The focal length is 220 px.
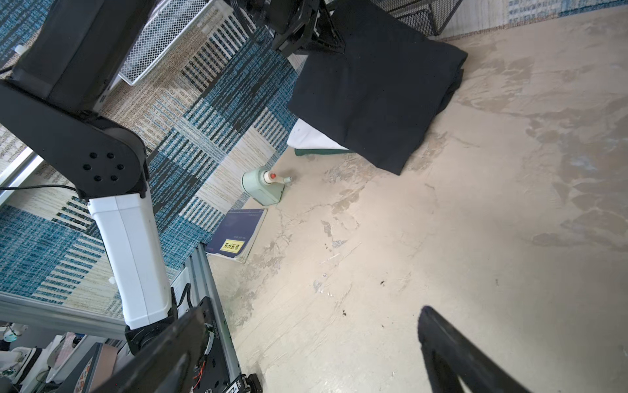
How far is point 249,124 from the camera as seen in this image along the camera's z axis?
662mm

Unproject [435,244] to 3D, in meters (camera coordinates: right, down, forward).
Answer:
(0.157, 0.058, 0.276)

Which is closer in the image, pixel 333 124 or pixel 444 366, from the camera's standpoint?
pixel 444 366

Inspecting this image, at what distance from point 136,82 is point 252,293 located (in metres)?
0.482

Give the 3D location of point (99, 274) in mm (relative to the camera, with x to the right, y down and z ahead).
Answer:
(-555, 197, 576)

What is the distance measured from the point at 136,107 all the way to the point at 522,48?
30.06 inches

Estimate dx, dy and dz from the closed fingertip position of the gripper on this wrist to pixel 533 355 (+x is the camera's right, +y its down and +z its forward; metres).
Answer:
(0.189, 0.077, 0.091)

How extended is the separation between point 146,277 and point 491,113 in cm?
54.0

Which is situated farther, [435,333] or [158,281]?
[158,281]

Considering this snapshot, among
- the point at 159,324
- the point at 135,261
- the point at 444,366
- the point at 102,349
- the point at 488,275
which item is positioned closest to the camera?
the point at 444,366

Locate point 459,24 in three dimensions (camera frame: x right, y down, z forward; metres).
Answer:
(0.308, -0.330, 0.455)

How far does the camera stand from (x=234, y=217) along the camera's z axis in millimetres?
616

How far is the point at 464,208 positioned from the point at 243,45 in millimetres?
630

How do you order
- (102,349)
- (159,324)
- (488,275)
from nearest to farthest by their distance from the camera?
(488,275) → (159,324) → (102,349)

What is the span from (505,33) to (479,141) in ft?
0.748

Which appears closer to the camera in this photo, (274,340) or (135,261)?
(135,261)

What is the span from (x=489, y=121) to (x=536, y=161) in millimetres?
87

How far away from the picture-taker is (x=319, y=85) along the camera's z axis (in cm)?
37.1

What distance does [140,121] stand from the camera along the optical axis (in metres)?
0.528

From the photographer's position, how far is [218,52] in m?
0.568

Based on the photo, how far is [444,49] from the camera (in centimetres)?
36.8

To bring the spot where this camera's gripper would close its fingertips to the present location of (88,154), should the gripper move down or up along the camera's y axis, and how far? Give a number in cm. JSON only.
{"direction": "up", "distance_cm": 8.9}

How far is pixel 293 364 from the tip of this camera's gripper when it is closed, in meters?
0.275

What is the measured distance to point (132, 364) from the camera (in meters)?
0.064

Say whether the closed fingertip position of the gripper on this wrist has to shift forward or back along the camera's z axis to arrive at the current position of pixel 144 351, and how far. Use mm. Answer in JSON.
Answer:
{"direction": "back", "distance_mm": 25}

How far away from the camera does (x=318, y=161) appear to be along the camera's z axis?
0.526 metres

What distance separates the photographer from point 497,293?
0.219 m
